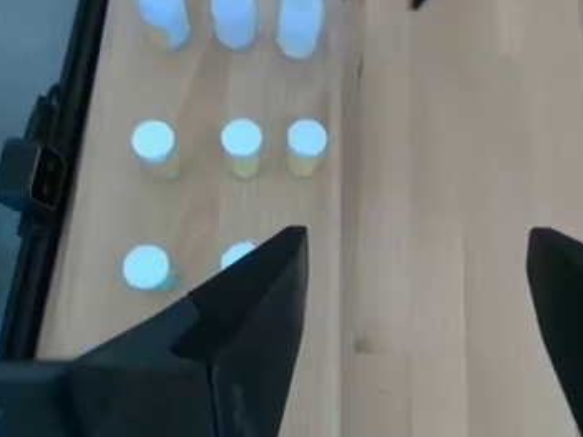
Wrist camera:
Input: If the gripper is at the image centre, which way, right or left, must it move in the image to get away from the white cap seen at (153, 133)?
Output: Right.
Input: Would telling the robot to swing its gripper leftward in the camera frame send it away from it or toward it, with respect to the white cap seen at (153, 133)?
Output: Toward it.
